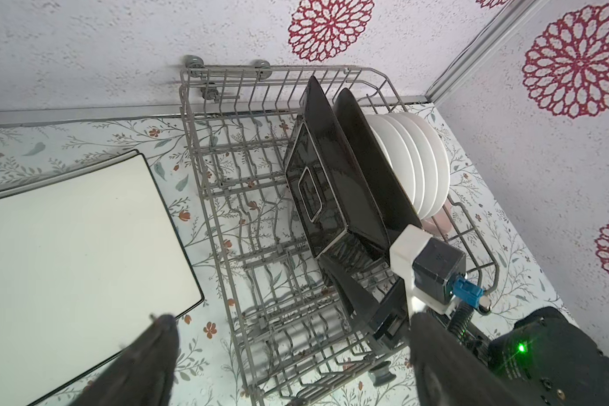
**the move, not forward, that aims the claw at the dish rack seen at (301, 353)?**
0.008 metres right, 0.310 metres down

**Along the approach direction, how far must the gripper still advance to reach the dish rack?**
roughly 0.188 metres

